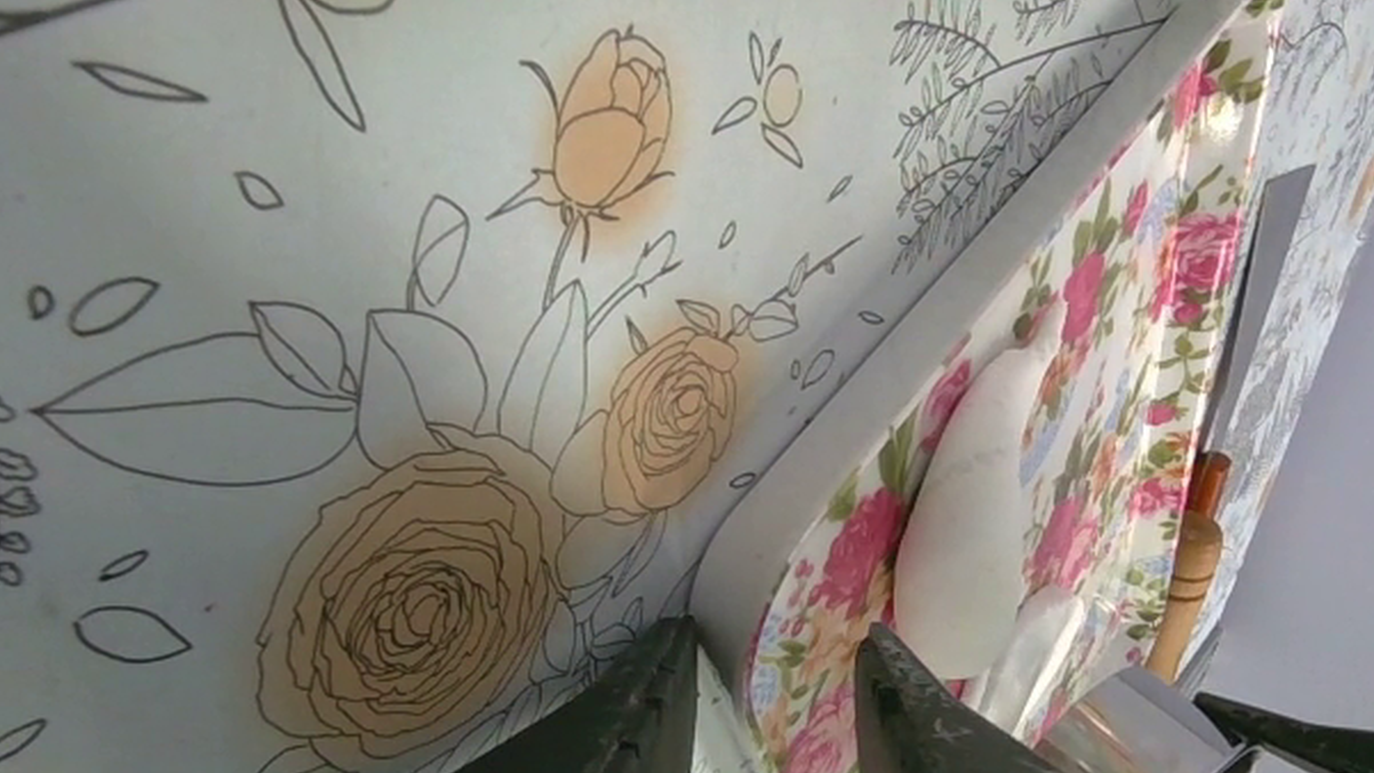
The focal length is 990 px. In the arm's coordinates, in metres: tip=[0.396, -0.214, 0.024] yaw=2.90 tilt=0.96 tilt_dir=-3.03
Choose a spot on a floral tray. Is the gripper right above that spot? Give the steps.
Floral tray: pixel (1123, 252)
Where the gripper would land: (762, 636)
Error right in the image: about 0.147 m
Error up in the image: about 0.020 m
Image right, in the arm's axes = (cos(yaw), sin(yaw)) = (cos(2.90), sin(2.90)) = (-0.971, 0.239)
Image up, in the arm's axes = (-sin(yaw), cos(yaw)) = (-0.239, -0.971)
Move = error right * image right + error up * image up = 0.147 * (-0.971, 0.239) + 0.020 * (-0.239, -0.971) = (-0.148, 0.016) m
New position = tip + move = (0.396, -0.214) + (-0.148, 0.016) = (0.248, -0.198) m
Distance to move = sqrt((-0.148)^2 + 0.016^2) = 0.149 m
Lined up (within 0.02 m)? 0.149 >= 0.02, so no
